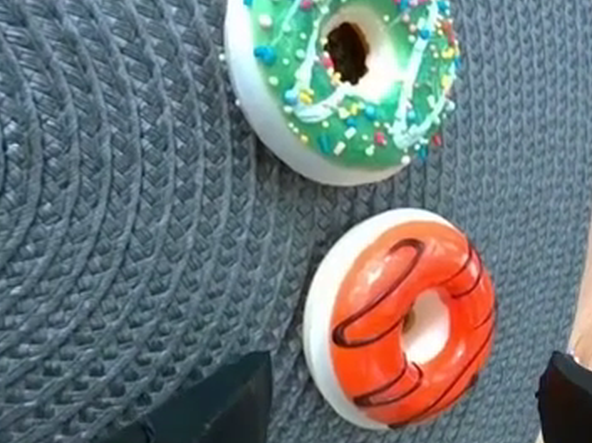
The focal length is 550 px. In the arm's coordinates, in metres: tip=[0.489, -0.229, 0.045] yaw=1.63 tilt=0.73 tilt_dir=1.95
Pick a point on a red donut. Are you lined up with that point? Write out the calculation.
Red donut: pixel (403, 324)
Where the gripper would land if it went straight down: (388, 376)
Error right in the picture ≈ 0.005 m
Error up in the picture ≈ 0.011 m
Picture right, in the arm's axes = (cos(yaw), sin(yaw)) = (cos(1.63), sin(1.63)) = (-0.059, 0.998)
Picture up, in the arm's axes = (-sin(yaw), cos(yaw)) = (-0.998, -0.059)
Move = error right * picture right + error up * picture up = 0.005 * (-0.059, 0.998) + 0.011 * (-0.998, -0.059) = (-0.011, 0.004) m
Goal = tip + move = (0.489, -0.229) + (-0.011, 0.004) = (0.478, -0.225) m
Length of the move = sqrt((-0.011)^2 + 0.004^2) = 0.012 m
Lined up (within 0.02 m)? 0.012 < 0.02, so yes
